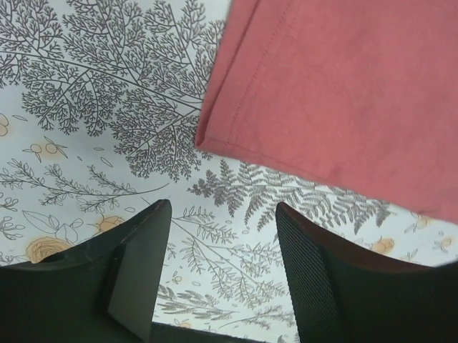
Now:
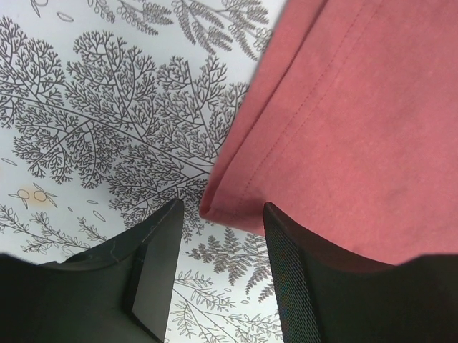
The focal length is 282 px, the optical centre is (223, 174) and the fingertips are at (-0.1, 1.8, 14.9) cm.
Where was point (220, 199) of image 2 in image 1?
[212, 132]
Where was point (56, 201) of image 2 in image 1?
[66, 151]
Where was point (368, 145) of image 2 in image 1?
[336, 67]
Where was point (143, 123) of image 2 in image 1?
[137, 67]
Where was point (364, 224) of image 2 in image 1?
[341, 143]
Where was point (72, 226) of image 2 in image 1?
[83, 174]
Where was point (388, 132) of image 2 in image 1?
[352, 53]
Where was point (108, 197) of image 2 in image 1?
[113, 143]
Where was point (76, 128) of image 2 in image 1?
[77, 78]
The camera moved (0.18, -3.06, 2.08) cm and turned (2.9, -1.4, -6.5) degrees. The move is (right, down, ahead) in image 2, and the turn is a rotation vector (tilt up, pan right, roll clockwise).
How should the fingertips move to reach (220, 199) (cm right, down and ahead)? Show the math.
Match in image 1: (212, 132)
Lens distortion: small
Corrected for the turn = (212, 132) rotated by (-2.9, 1.4, 6.5) degrees = (223, 146)
Shift in y = 146 − 199 = -53 px
Pixels from centre = 146 − 174 = -28 px
Depth = (focal length × move down − pixels from centre × move ahead) / shift = (282 × (-3.06) − (-28) × 2.08) / (-53) = (-862.92 − (-58.24)) / (-53) = -804.68 / (-53) = 15.2 cm
Right of the camera = (x − centre x) × depth / focal length = (220 − 223) × 15.2 / 282 = -0.2 cm
Down from the camera = (y − centre y) × depth / focal length = (199 − 174) × 15.2 / 282 = 1.3 cm
Offset = (right, down, depth) − fingertips = (-0.2, 1.3, 15.2) − (-0.1, 1.8, 14.9) = (-0.1, -0.5, 0.3) cm
If I closed now, would that point be between the fingertips? maybe
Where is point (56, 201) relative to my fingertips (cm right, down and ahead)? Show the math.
Match in image 1: (66, 151)
Lens distortion: small
Corrected for the turn = (66, 151) rotated by (-2.9, 1.4, 6.5) degrees = (78, 149)
Shift in y = 149 − 201 = -52 px
Pixels from centre = 149 − 174 = -25 px
Depth = (focal length × move down − pixels from centre × move ahead) / shift = (282 × (-3.06) − (-25) × 2.08) / (-52) = (-862.92 − (-52)) / (-52) = -810.92 / (-52) = 15.6 cm
Right of the camera ≈ -9.4 cm
Down from the camera ≈ 1.5 cm
Offset = (right, down, depth) − fingertips = (-9.4, 1.5, 15.6) − (-0.1, 1.8, 14.9) = (-9.3, -0.3, 0.7) cm
If I closed now, would that point be between the fingertips? no
